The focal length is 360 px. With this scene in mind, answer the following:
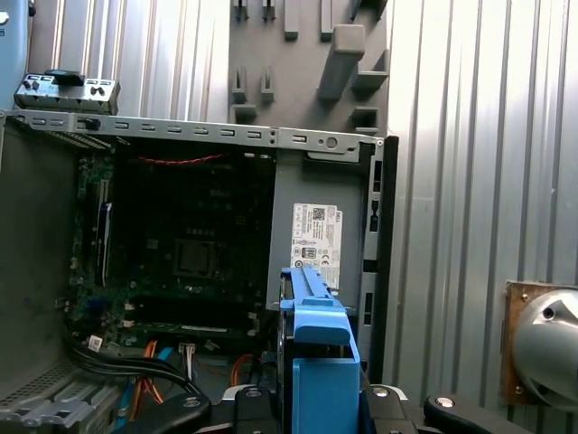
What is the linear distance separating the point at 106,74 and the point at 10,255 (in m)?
0.259

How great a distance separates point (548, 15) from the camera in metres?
0.483

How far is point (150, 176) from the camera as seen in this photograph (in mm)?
446

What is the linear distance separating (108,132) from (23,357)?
0.882ft

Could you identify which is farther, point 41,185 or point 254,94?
point 254,94

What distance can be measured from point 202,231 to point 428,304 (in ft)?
1.011

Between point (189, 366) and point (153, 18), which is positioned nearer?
point (189, 366)

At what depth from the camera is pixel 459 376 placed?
46.9 cm

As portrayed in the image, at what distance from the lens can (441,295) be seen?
47.1 cm

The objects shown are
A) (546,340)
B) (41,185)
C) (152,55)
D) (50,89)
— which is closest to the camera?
(50,89)

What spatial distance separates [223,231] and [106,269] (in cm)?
13.8

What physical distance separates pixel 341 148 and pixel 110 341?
0.367 meters

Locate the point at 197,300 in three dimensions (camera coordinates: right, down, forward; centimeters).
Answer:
(-11.4, 9.8, 44.2)

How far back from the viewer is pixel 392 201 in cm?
29.7

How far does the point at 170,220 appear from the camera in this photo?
44.5 cm

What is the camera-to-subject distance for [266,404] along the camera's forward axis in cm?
10.1

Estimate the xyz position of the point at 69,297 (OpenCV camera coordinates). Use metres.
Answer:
(-0.271, 0.093, 0.436)

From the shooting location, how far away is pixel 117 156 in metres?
0.379

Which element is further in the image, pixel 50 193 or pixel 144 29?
pixel 144 29

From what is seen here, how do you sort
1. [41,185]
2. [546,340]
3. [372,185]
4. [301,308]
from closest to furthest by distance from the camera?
[301,308] → [372,185] → [41,185] → [546,340]

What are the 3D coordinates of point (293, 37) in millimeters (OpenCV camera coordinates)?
(6, -241, 465)

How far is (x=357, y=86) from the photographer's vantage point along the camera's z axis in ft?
1.510

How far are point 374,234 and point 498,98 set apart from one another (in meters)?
0.329
